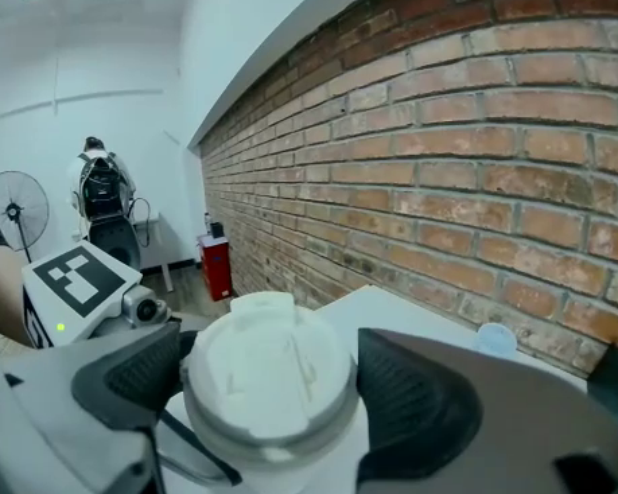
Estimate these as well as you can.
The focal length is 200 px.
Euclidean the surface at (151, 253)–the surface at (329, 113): 2.161 metres
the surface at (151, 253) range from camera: 1.738 metres
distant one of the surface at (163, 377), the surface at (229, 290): the surface at (229, 290)
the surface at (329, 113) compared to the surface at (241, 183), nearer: the surface at (329, 113)
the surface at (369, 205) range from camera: 0.482 metres
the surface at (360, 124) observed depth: 0.436 metres
